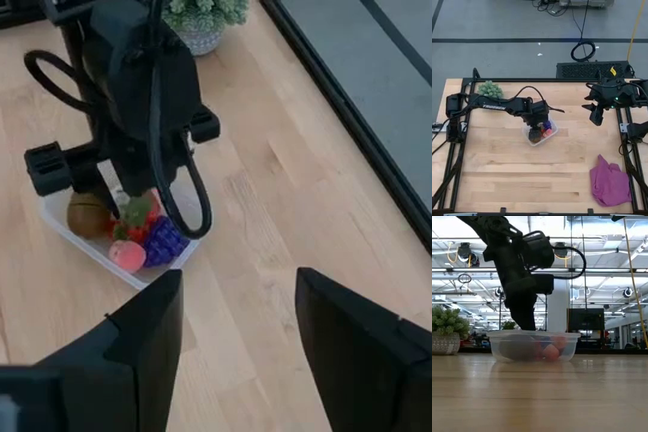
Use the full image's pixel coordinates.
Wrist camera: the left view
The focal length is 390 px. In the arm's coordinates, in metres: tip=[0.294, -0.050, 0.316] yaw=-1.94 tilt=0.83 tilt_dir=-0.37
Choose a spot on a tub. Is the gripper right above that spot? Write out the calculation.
Tub: at (130, 245)
Spot straight below the gripper: (210, 378)
Offset right in the image ≈ -0.085 m
Offset up in the image ≈ 0.128 m
Image right, in the arm's axes = (cos(yaw), sin(yaw)) = (cos(-1.94), sin(-1.94)) = (-0.361, -0.933)
Image up, in the arm's axes = (-sin(yaw), cos(yaw)) = (0.933, -0.361)
Move = offset right · image right + offset up · image up = -0.085 · (-0.361, -0.933) + 0.128 · (0.933, -0.361) = (0.150, 0.033) m
Target = tip + move = (0.294, -0.050) + (0.150, 0.033) = (0.444, -0.017) m
Distance to move = √(0.150² + 0.033²) = 0.154 m
Lined up (within 0.02 m)? 0.154 ≥ 0.02, so no
